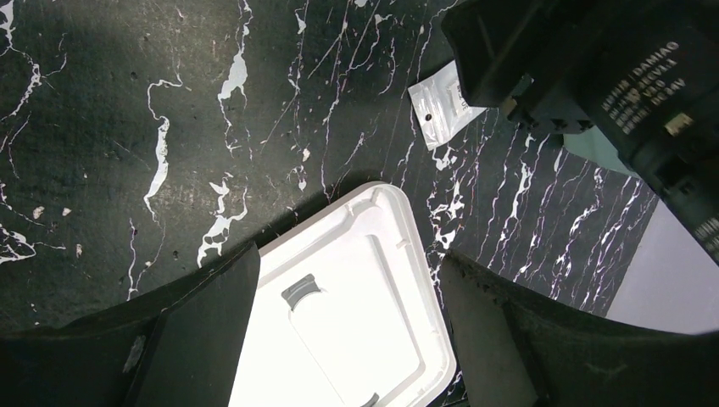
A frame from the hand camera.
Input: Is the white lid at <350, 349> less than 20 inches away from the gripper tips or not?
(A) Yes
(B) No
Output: A
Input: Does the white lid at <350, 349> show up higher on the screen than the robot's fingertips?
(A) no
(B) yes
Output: A
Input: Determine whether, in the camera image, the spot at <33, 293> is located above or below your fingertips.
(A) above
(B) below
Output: B
